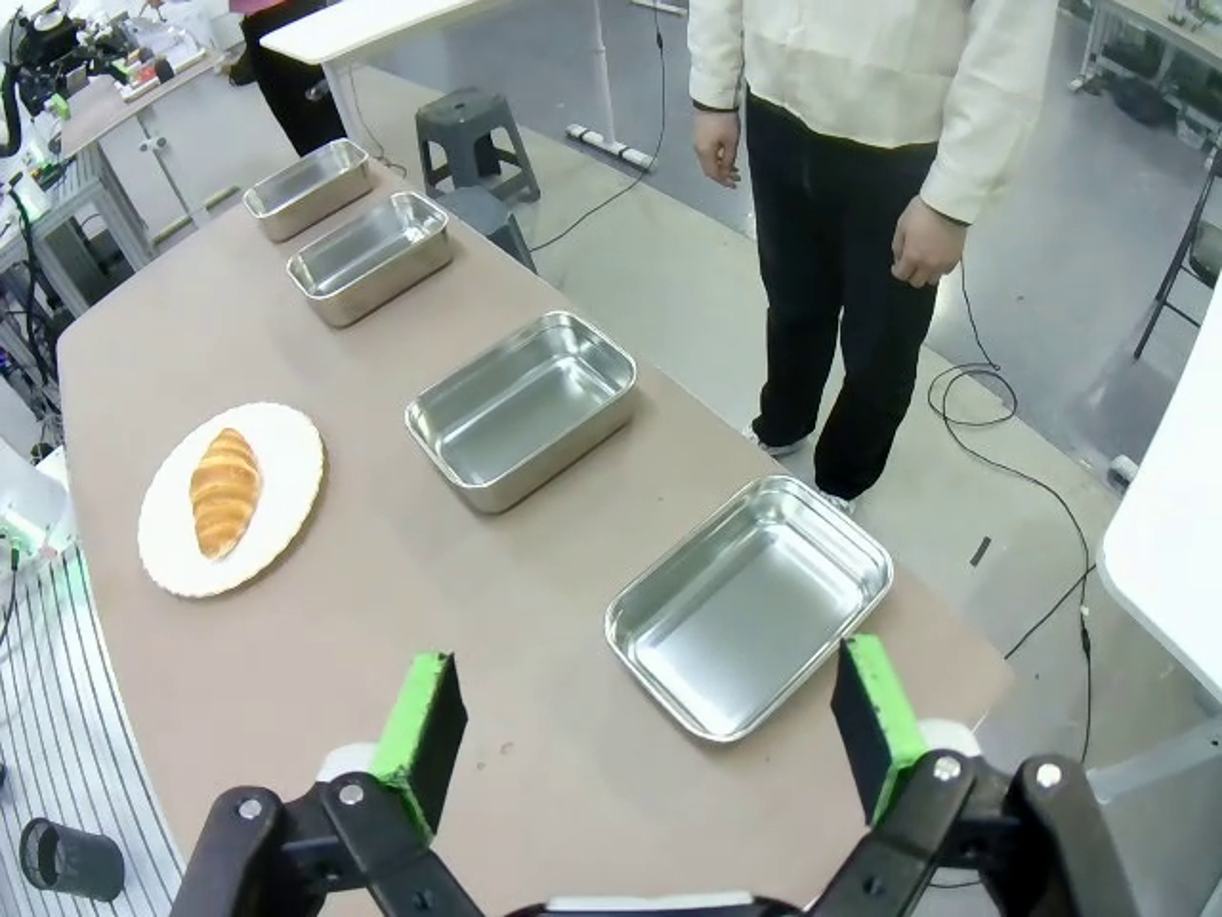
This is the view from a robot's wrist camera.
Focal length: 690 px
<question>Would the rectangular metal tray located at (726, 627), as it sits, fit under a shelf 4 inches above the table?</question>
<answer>yes</answer>
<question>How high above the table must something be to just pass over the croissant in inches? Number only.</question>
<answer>1.9</answer>
